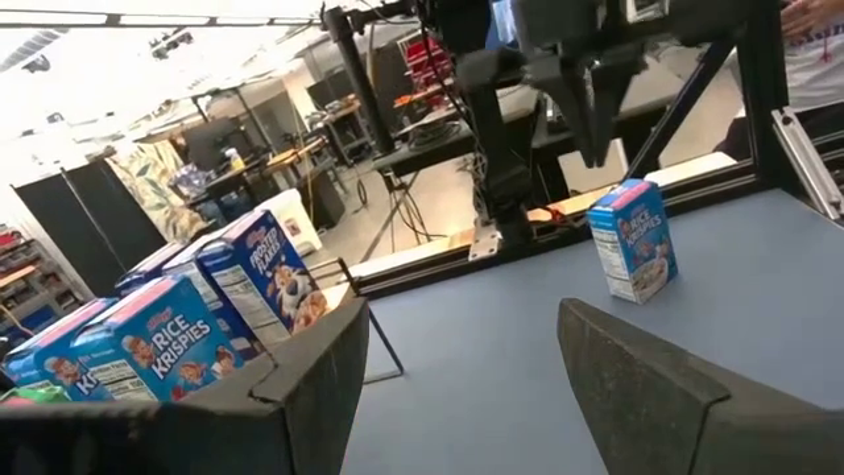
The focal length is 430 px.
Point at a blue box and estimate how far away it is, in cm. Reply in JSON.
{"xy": [251, 259], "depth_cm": 38.3}
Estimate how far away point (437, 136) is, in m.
1.106
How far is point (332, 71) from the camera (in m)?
5.021
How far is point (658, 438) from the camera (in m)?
0.068
